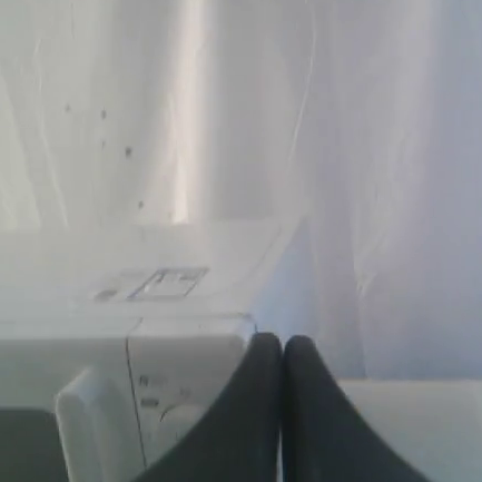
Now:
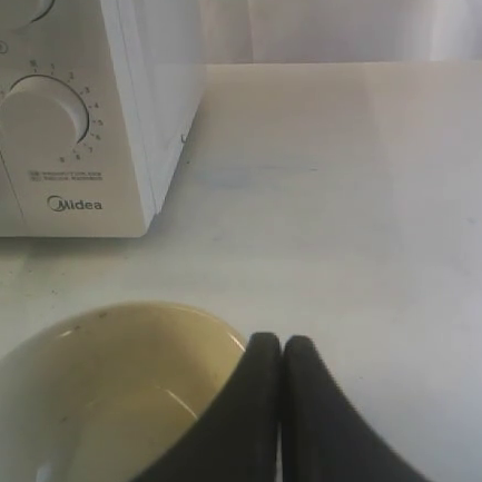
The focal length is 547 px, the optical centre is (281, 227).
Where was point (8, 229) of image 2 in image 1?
out of view
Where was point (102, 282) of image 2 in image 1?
out of view
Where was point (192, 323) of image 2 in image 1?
out of view
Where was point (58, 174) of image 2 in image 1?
out of view
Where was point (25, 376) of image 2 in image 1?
out of view
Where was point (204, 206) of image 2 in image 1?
out of view
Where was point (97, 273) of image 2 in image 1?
out of view
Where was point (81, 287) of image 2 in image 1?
out of view
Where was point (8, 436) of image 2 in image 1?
out of view
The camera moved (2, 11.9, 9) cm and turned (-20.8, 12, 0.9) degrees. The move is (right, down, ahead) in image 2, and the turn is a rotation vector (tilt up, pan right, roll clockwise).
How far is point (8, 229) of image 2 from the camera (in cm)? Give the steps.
Same point in image 1: out of view, so can't triangulate
Estimated depth ~ 36.8 cm
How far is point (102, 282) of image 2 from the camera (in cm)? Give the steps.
Same point in image 1: out of view, so can't triangulate
Estimated depth ~ 37.1 cm
